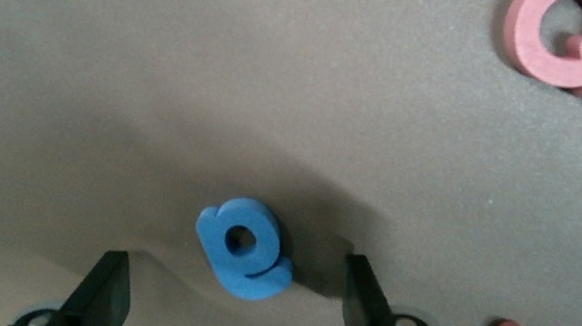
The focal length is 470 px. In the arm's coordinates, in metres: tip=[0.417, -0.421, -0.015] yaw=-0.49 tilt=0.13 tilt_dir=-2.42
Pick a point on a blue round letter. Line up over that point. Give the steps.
Blue round letter: at (244, 247)
Where the gripper would land: (236, 285)
Error right in the picture ≈ 0.004 m
Error up in the picture ≈ 0.020 m
Picture right, in the arm's axes = (cos(yaw), sin(yaw)) = (cos(-0.49), sin(-0.49)) = (0.882, -0.471)
Picture up, in the arm's axes = (-sin(yaw), cos(yaw)) = (0.471, 0.882)
Move = error right × picture right + error up × picture up = 0.004 × (0.882, -0.471) + 0.020 × (0.471, 0.882) = (0.013, 0.016) m
New position = tip + move = (0.417, -0.421) + (0.013, 0.016) = (0.430, -0.405) m
Length of the move = √(0.013² + 0.016²) = 0.021 m
Lined up before the move (within 0.02 m)? 0.021 ≥ 0.02, so no
